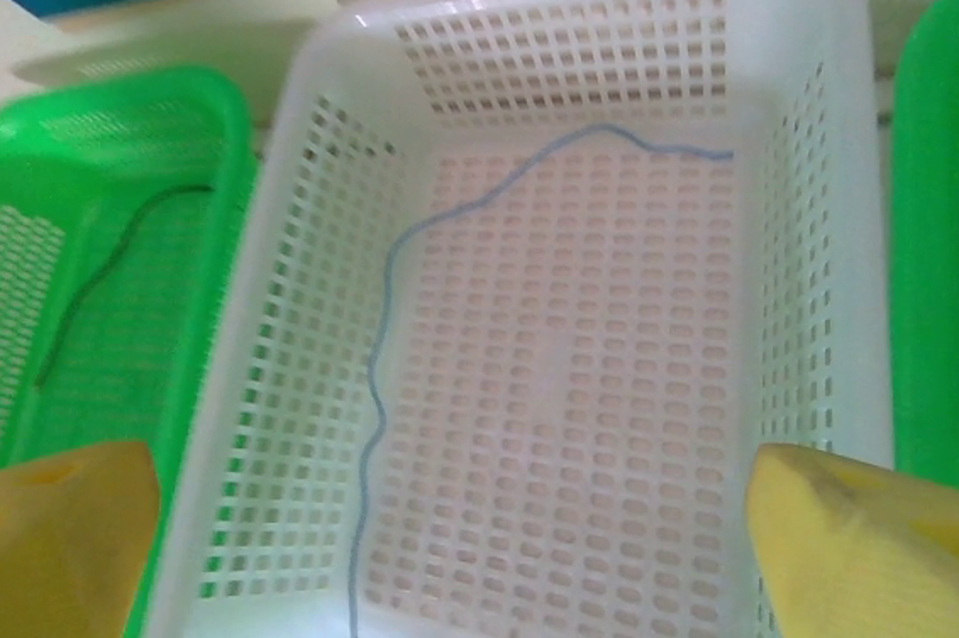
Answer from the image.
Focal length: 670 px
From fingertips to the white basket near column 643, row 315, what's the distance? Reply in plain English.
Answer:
The gap from the gripper tips to the white basket near column 643, row 315 is around 265 mm.
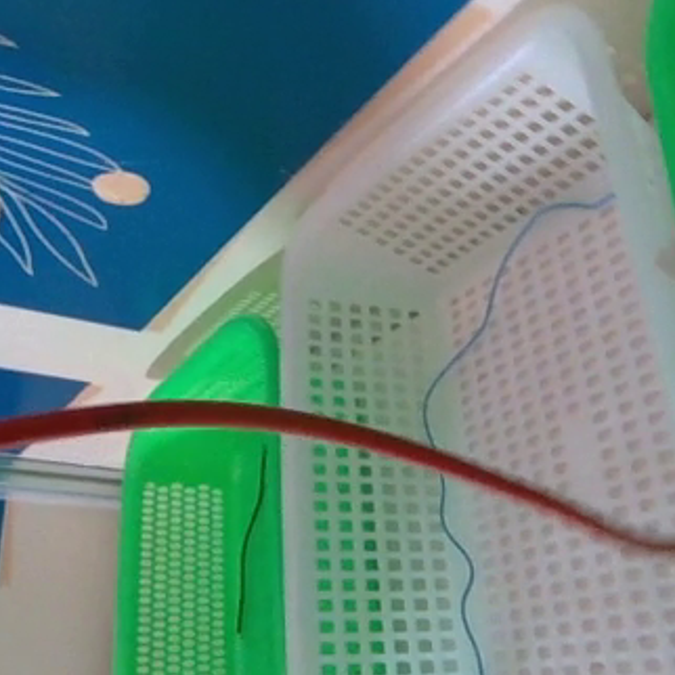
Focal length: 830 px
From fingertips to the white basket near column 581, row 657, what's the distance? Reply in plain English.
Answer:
The gap from the gripper tips to the white basket near column 581, row 657 is around 364 mm.
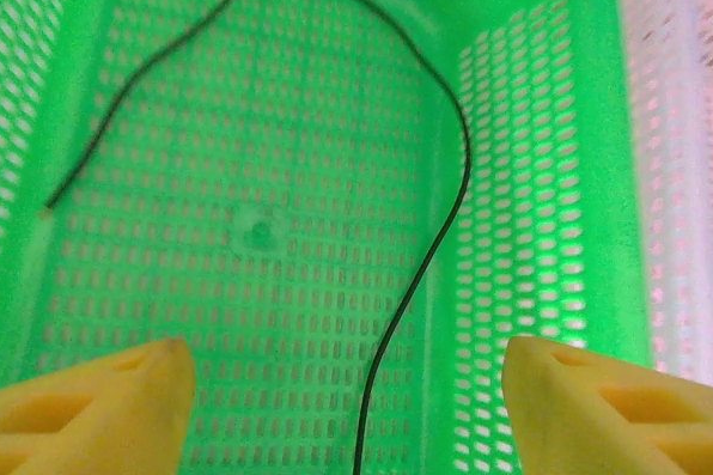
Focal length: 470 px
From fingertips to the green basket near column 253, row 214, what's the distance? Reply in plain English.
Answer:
The gap from the gripper tips to the green basket near column 253, row 214 is around 145 mm.
